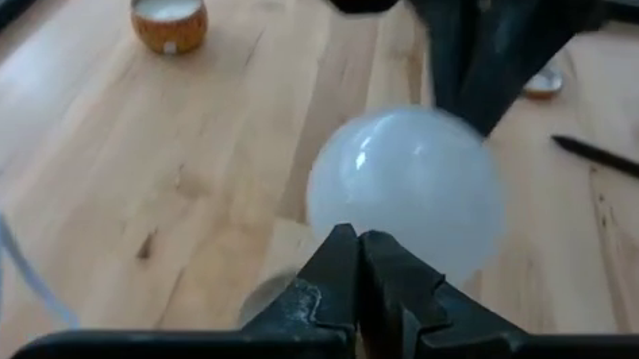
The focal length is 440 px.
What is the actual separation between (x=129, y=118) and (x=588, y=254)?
1.086 feet

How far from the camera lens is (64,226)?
0.866 ft

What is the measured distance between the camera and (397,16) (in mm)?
432

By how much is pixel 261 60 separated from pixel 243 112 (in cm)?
6.6

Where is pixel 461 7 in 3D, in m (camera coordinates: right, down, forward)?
(0.050, -0.061, 0.153)

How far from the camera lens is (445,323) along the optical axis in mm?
61

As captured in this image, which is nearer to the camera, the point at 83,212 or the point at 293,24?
the point at 83,212

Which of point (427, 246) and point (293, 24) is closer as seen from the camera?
point (427, 246)

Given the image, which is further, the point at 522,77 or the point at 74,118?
the point at 74,118

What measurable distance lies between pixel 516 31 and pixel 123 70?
0.308 meters

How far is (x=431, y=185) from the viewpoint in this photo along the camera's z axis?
0.374 feet

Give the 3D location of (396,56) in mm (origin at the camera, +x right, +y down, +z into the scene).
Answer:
(69, -111, 392)

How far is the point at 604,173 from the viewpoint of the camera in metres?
0.327

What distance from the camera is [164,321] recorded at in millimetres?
235

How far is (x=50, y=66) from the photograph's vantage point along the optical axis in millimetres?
347

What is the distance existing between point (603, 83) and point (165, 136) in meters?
0.383

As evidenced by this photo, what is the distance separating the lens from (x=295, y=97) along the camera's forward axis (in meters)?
0.348

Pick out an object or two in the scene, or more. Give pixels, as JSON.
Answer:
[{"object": "globe", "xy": [351, 212]}]
